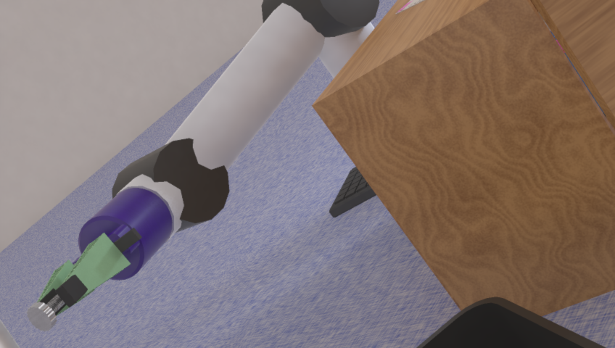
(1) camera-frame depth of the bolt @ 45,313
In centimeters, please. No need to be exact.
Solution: ~74 cm
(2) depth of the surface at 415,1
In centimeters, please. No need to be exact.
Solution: ~83 cm
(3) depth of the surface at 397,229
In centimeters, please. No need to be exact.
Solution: ~111 cm
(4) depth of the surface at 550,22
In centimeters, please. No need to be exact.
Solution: ~62 cm
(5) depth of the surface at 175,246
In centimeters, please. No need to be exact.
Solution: ~181 cm
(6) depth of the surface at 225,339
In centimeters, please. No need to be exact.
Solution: ~116 cm
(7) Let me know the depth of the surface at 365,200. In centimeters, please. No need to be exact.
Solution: ~128 cm
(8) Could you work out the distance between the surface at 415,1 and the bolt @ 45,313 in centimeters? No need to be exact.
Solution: ~41 cm
